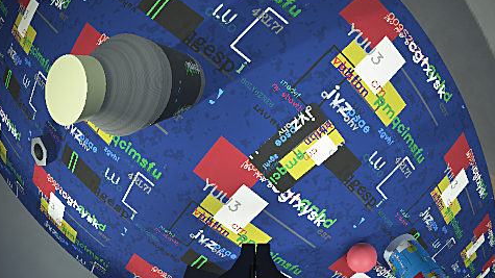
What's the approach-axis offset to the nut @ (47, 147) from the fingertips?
Roughly 6.1cm
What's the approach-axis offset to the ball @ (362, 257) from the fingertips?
Roughly 6.2cm
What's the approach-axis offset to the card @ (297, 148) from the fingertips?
Roughly 8.8cm
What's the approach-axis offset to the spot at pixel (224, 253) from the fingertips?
Roughly 8.9cm
